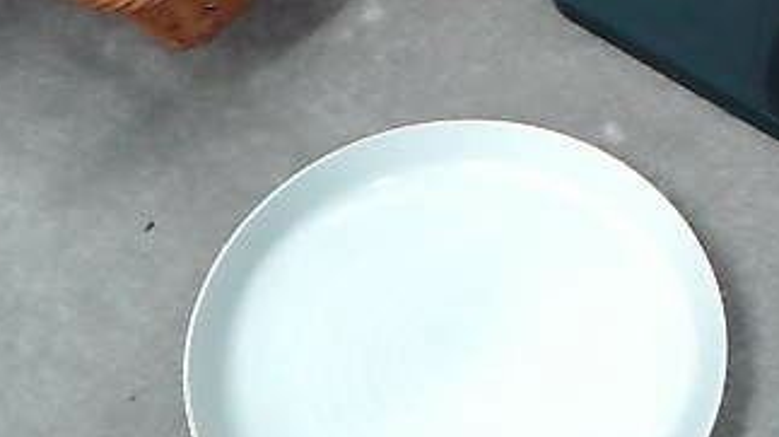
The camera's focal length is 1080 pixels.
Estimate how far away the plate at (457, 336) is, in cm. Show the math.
Actual size ≈ 18.4 cm
Edge pixels: (186, 360), (724, 360)
Size in the image = 724 - 186 = 538 px
Depth = focal length * actual size / size in the image = 1080 * 18.4 / 538 = 36.9 cm
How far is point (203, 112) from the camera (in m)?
0.47
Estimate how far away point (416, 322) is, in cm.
39.4
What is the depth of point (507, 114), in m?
0.44
